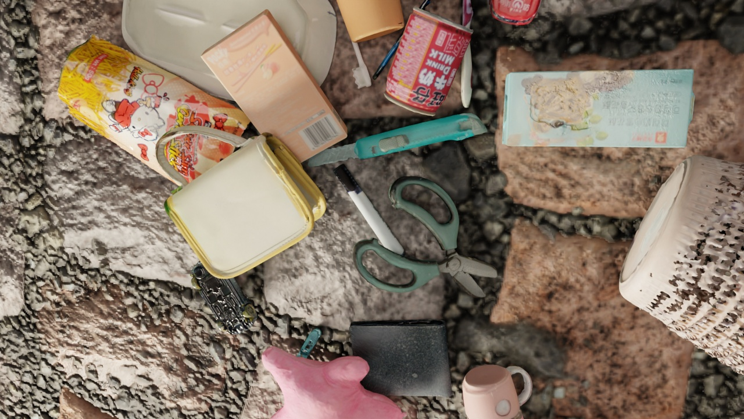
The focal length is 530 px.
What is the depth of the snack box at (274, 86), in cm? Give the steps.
Opposite edges: (233, 31), (316, 154)
Actual size ≈ 16.1 cm
Size in the image = √((316 − 233)² + (154 − 31)²) = 148 px
Depth = focal length × actual size / size in the image = 530 × 16.1 / 148 = 57.7 cm
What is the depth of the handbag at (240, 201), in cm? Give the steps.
Opposite edges: (179, 127), (269, 258)
Actual size ≈ 18.3 cm
Size in the image = √((269 − 179)² + (258 − 127)²) = 159 px
Depth = focal length × actual size / size in the image = 530 × 18.3 / 159 = 61.0 cm
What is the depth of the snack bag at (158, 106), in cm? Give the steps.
Opposite edges: (64, 64), (233, 152)
Actual size ≈ 22.6 cm
Size in the image = √((233 − 64)² + (152 − 64)²) = 191 px
Depth = focal length × actual size / size in the image = 530 × 22.6 / 191 = 62.7 cm
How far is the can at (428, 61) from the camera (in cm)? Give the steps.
Opposite edges: (444, 18), (407, 109)
Actual size ≈ 10.2 cm
Size in the image = √((444 − 407)² + (109 − 18)²) = 98 px
Depth = focal length × actual size / size in the image = 530 × 10.2 / 98 = 55.2 cm
